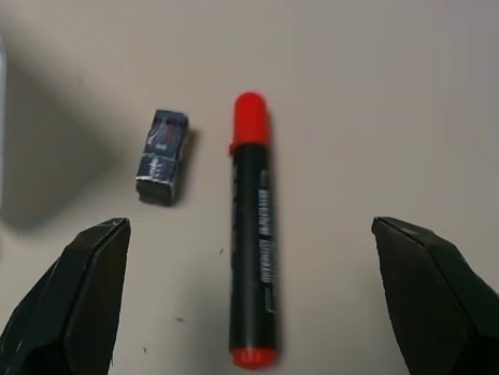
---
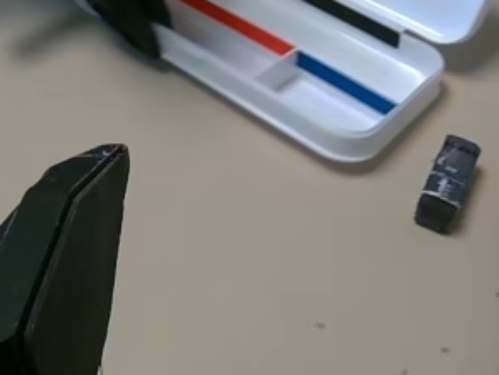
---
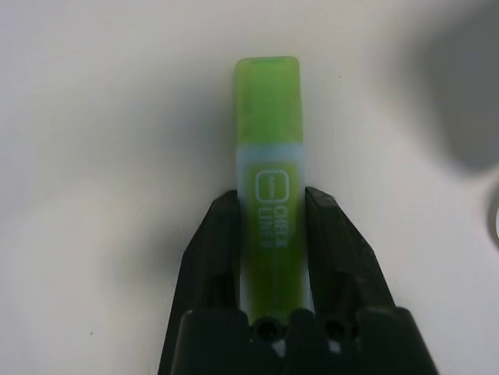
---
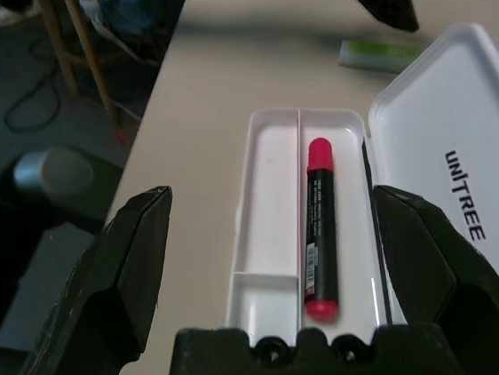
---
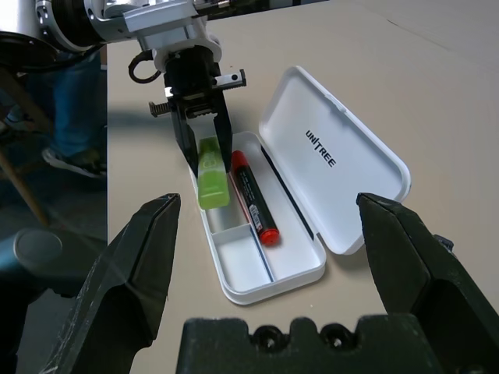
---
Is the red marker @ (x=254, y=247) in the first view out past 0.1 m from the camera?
Yes.
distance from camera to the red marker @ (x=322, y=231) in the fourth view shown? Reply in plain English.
It's about 0.206 m away.
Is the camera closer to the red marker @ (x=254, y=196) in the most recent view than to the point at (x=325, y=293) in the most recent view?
No.
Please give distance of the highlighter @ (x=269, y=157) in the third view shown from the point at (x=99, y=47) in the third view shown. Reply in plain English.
It's about 0.084 m.
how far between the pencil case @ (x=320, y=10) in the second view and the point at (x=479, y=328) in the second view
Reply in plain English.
My estimate is 0.191 m.
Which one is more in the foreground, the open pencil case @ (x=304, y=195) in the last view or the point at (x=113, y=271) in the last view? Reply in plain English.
Looks like the point at (x=113, y=271) in the last view.
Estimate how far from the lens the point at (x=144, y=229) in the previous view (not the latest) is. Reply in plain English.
Approximately 0.093 m.
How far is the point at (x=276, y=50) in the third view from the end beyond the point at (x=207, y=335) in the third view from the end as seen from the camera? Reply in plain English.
I'd say 0.063 m.
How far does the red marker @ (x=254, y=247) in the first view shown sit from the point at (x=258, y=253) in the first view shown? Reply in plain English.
0.003 m
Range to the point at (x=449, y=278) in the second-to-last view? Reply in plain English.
0.079 m or so.
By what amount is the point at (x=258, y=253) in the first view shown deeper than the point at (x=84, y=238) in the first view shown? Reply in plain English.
Looks like 0.068 m.
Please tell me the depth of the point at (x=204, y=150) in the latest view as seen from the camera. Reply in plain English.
About 0.301 m from the camera.
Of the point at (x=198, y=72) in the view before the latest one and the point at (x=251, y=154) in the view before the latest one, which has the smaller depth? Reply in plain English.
The point at (x=251, y=154) in the view before the latest one, it seems.
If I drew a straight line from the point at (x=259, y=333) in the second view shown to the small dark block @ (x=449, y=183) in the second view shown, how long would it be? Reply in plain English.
Approximately 0.098 m.
